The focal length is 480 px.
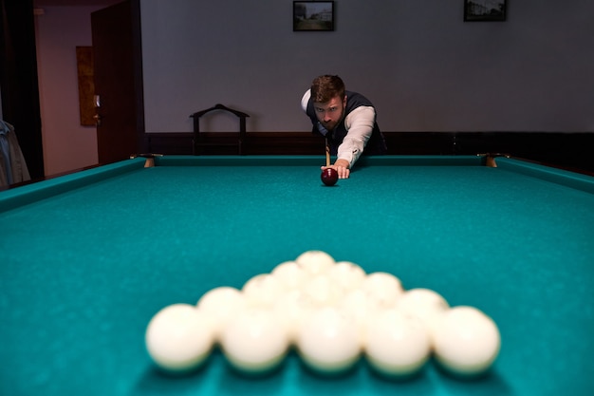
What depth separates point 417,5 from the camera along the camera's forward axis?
4.46 m

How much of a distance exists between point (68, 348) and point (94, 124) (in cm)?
687

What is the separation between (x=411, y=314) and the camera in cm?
61

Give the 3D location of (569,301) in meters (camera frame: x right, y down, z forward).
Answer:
(0.44, 0.17, 0.76)

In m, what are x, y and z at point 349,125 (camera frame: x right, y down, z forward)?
(0.32, -0.44, 2.91)

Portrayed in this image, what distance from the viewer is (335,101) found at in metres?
2.74

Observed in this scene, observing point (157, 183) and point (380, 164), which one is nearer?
point (157, 183)

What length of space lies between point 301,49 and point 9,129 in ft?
8.34

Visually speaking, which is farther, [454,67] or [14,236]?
[454,67]

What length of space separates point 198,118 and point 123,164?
2.30 metres

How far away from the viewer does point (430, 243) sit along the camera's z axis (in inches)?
44.3

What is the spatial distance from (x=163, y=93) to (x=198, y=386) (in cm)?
445

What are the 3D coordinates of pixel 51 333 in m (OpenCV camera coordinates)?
(-0.33, 0.18, 0.64)

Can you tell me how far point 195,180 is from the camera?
2.15 m

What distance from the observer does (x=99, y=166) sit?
2260 mm

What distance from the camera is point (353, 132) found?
2.65m

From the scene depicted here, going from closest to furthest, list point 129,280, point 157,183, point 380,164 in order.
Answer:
1. point 129,280
2. point 157,183
3. point 380,164

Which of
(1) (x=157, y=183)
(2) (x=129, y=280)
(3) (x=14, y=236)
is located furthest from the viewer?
(1) (x=157, y=183)

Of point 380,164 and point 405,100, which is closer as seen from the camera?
point 380,164

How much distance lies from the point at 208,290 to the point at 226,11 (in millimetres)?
4189

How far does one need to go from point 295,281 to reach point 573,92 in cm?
481

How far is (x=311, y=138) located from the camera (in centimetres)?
462

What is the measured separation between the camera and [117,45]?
4965 mm
